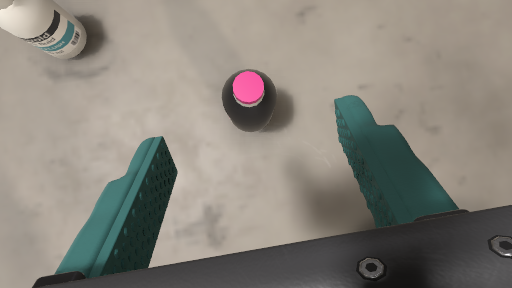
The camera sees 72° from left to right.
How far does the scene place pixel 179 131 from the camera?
0.455 m

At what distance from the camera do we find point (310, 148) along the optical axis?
454 mm

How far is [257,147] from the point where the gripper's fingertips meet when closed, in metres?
0.302

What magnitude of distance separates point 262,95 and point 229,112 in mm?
42

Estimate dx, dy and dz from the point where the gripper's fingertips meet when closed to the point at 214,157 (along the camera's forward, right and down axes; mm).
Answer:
(301, -51, 20)

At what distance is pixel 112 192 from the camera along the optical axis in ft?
0.391

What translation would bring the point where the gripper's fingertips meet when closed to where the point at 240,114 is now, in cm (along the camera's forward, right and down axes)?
(19.4, -1.3, -2.6)

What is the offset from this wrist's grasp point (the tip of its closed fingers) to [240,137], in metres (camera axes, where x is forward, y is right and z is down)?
(0.302, -0.018, -0.005)

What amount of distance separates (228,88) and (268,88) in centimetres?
3.9

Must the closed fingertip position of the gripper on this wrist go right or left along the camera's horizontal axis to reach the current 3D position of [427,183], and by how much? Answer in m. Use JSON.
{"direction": "right", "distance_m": 0.045}

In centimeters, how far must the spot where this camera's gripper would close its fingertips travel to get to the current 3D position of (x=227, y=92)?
20.2

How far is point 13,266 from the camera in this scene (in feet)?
1.460

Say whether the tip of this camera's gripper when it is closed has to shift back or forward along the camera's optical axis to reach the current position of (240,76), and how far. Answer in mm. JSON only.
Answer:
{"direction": "forward", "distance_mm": 162}

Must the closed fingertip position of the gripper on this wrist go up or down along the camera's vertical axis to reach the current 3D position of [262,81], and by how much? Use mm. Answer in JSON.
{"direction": "up", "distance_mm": 53}

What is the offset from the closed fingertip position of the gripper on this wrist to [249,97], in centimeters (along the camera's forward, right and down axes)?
(16.1, -0.4, -3.8)

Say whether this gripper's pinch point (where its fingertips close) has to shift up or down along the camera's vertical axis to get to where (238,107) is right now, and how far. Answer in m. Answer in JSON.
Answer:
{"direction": "up", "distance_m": 0.032}

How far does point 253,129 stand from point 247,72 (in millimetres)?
115

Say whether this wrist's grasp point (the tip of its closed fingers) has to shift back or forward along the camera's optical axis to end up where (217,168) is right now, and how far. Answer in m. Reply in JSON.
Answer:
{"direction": "forward", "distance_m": 0.300}

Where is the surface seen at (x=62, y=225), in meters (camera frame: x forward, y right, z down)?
(0.448, -0.246, 0.103)

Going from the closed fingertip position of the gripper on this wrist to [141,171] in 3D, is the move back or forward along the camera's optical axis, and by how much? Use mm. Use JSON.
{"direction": "back", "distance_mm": 24}
